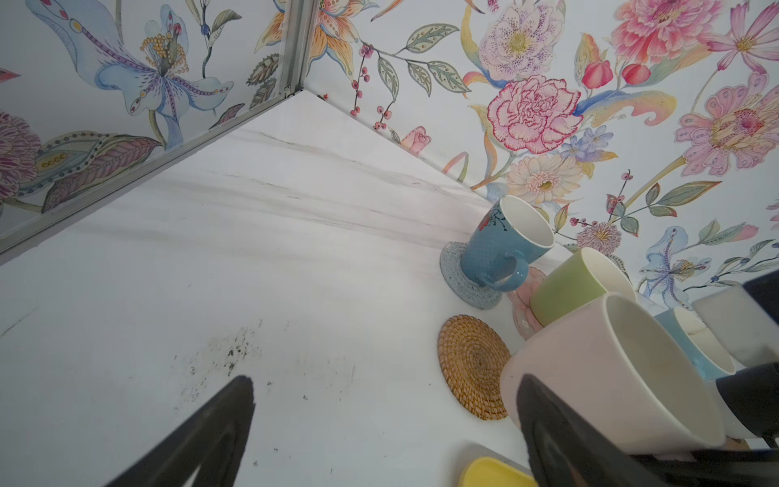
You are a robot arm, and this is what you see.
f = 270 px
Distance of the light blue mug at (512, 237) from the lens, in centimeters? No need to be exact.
32 cm
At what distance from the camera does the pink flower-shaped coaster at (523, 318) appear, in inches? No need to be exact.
16 in
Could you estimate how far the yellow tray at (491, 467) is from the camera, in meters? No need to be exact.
0.24 m
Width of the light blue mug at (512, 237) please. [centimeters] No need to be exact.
8 cm
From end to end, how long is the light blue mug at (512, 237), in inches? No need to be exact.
5 in
